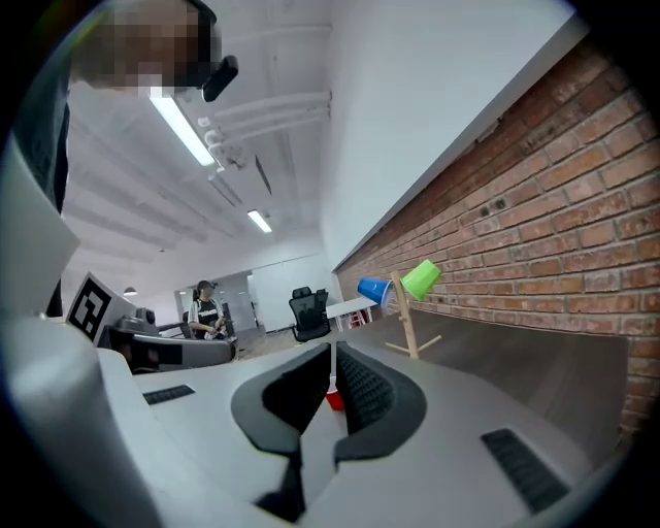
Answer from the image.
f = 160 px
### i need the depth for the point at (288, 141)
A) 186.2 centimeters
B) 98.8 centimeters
A) 186.2 centimeters

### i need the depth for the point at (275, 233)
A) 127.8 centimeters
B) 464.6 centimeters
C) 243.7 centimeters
B) 464.6 centimeters

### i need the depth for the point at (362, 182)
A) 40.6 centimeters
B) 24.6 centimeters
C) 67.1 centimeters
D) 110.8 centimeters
D) 110.8 centimeters

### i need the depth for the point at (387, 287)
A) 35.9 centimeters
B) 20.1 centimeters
A) 35.9 centimeters

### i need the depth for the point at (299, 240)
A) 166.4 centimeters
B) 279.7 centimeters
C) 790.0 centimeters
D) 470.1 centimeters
D) 470.1 centimeters

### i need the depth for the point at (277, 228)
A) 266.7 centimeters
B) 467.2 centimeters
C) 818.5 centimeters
B) 467.2 centimeters

